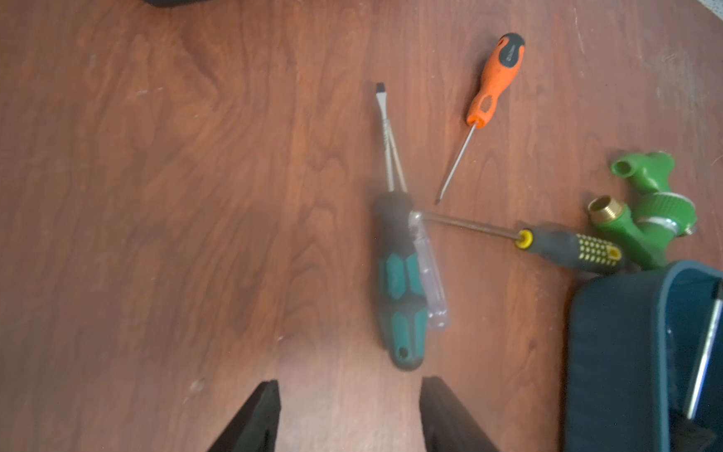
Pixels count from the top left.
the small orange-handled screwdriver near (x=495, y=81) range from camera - 0.23 m
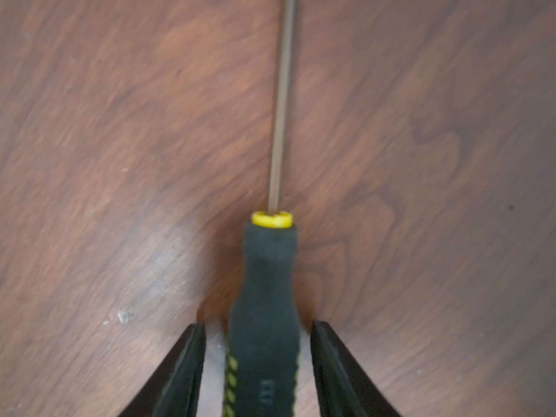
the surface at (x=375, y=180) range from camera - 0.09 m
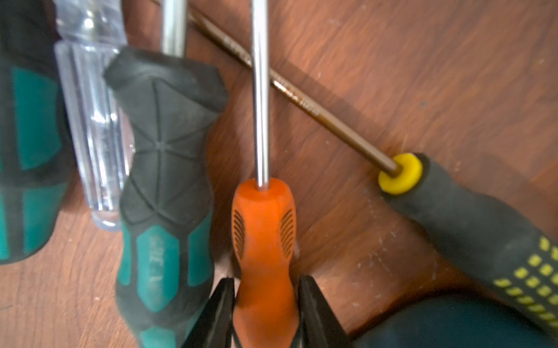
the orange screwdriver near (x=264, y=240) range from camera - 0.07 m
